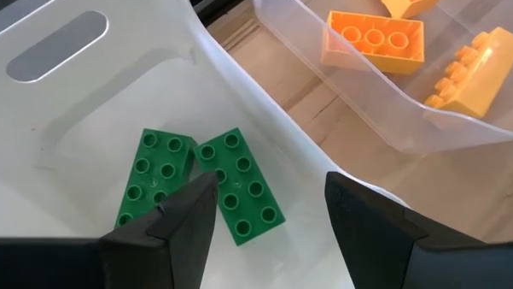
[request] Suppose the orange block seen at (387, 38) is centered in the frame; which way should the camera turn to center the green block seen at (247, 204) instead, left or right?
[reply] left
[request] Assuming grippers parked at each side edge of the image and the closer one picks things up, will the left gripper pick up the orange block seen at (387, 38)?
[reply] no
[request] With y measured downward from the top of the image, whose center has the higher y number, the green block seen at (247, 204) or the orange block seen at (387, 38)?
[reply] the green block
